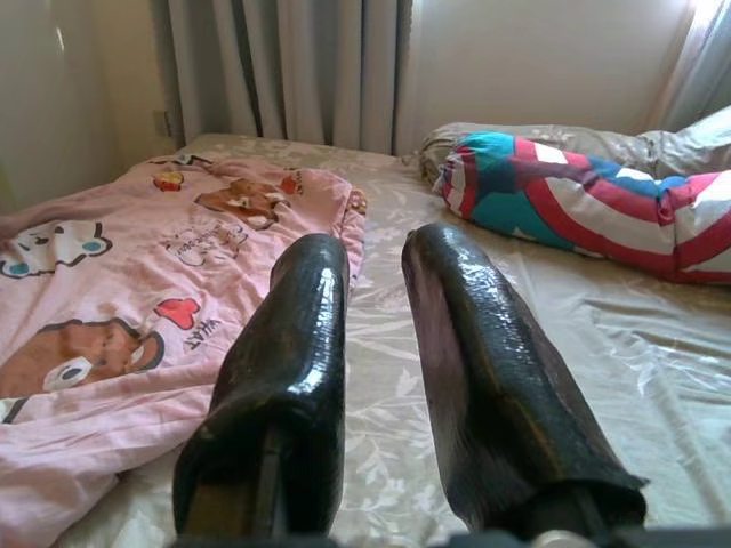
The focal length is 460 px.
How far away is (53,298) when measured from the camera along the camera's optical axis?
64.7cm

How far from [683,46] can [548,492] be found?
143.2 centimetres

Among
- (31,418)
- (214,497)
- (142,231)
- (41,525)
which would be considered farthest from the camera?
(142,231)

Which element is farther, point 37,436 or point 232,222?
point 232,222

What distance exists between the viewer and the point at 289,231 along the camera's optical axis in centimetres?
88.6

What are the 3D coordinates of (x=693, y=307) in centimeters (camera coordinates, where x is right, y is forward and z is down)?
(58.1, 79.2, 6.9)

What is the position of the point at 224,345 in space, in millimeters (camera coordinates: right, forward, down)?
(-182, 594, 100)

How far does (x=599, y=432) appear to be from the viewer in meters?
0.073

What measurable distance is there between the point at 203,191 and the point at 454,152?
0.560 metres

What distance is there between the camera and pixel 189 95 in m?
1.357

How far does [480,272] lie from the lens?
7.6cm

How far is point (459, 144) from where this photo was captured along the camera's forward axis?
3.299 ft

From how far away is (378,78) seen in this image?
1289mm

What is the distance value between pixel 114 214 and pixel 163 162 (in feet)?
0.908

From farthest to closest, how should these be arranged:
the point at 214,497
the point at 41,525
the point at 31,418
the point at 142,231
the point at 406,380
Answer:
the point at 142,231, the point at 406,380, the point at 31,418, the point at 41,525, the point at 214,497

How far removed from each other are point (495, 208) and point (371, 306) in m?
0.383

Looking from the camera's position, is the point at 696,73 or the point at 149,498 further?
the point at 696,73

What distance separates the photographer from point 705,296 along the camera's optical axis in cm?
82.4

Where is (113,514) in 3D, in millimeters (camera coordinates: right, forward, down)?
(-230, 417, 226)

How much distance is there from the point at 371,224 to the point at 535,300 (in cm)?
37.3

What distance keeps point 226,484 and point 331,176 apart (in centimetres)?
95.8

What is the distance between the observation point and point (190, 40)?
127.6 centimetres
